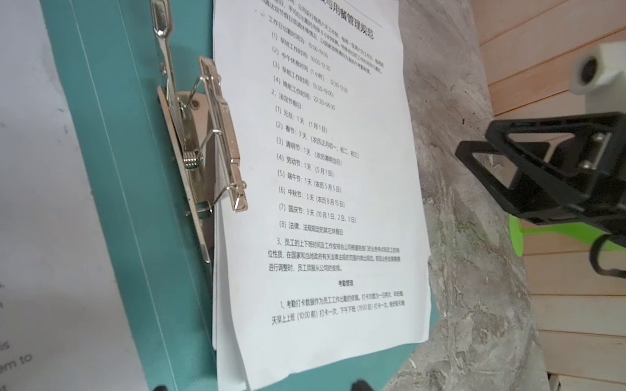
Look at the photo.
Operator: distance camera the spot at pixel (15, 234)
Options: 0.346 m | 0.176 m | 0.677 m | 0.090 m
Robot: 0.090 m
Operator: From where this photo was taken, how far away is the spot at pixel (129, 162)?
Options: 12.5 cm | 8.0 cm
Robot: 12.5 cm
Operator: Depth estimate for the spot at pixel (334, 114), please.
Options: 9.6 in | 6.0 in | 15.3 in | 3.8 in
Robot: 9.6 in
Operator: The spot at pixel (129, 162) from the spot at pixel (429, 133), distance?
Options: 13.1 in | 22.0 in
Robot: 13.1 in
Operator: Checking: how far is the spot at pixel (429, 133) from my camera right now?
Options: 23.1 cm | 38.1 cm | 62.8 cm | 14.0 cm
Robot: 38.1 cm
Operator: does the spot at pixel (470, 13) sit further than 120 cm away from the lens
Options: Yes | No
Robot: No
